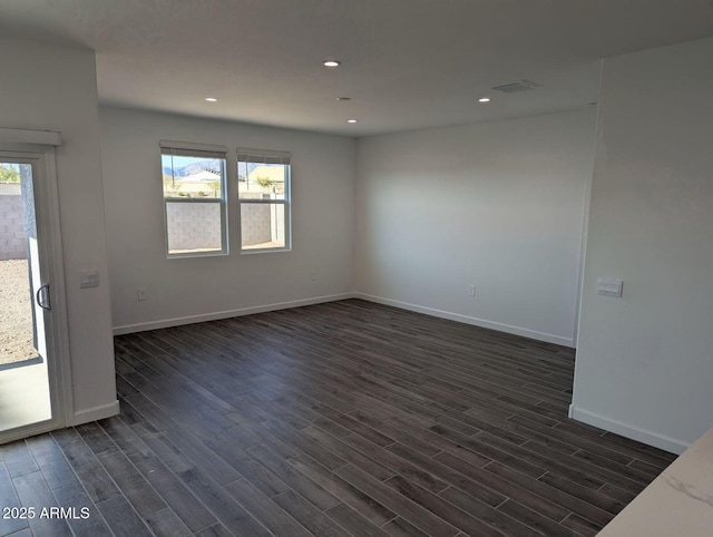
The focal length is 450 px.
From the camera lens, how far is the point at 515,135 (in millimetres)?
5555

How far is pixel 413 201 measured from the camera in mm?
6758

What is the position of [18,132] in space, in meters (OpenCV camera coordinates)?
(-2.15, -0.87, 2.87)

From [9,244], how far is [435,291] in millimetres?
5050

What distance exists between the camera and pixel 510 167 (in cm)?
564

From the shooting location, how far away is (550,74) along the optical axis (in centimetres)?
356

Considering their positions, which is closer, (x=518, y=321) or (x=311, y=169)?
(x=518, y=321)

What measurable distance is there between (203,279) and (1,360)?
10.1 feet

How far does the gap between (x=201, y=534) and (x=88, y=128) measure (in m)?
2.73

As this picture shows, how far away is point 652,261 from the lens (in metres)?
3.05

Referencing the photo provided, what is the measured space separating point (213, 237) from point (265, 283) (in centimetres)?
104

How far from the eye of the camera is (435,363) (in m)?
4.67

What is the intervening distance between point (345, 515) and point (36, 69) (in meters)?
3.35

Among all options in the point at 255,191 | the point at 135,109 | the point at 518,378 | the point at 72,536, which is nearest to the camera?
the point at 72,536

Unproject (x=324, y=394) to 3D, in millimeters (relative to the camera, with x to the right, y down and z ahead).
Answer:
(-272, 1082, 3869)

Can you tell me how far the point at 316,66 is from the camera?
341cm

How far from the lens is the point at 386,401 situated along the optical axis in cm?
376

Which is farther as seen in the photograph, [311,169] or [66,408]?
[311,169]

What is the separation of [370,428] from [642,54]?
10.4 feet

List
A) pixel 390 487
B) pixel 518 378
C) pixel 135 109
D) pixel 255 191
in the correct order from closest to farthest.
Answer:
pixel 390 487, pixel 518 378, pixel 135 109, pixel 255 191

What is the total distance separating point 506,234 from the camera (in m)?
5.75

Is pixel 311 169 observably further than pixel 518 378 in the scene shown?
Yes

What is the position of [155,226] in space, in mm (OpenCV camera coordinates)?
(-2494, -518, 5609)
